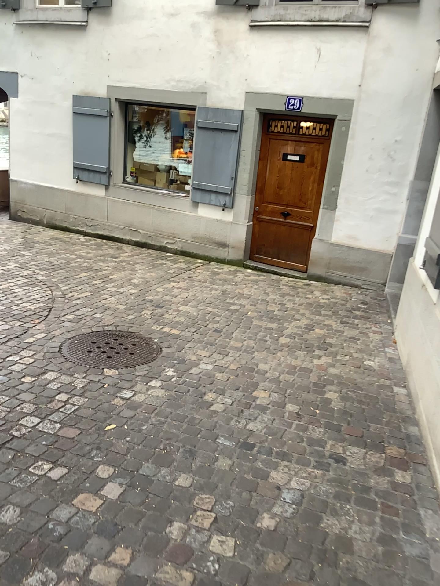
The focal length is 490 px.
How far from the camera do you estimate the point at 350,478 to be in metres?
2.31

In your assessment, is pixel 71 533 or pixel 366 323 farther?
pixel 366 323

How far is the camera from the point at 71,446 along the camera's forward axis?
7.77 feet

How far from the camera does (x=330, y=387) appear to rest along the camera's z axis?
10.8 feet

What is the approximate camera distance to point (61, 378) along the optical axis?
10.1 feet

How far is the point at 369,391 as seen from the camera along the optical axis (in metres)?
3.28

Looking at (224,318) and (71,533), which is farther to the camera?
(224,318)

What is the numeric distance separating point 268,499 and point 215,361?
1517mm

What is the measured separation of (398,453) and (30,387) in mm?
2126

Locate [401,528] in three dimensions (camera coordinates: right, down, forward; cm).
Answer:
(75, 100, 200)

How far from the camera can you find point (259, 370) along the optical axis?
346cm

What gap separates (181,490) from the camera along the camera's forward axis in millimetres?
2127

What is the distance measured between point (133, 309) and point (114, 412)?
1.88 metres

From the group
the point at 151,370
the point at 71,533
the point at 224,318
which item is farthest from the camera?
the point at 224,318

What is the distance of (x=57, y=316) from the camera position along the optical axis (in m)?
4.16

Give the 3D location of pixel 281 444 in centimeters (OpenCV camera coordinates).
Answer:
(33, 83, 256)

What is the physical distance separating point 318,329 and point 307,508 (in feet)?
8.12

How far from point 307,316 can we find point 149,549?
10.8 feet

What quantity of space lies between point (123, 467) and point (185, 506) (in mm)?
388

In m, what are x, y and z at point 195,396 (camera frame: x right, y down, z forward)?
(-0.15, 0.68, 3.02)

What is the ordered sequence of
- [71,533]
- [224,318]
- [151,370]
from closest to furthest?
[71,533], [151,370], [224,318]

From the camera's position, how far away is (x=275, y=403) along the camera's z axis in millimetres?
3006
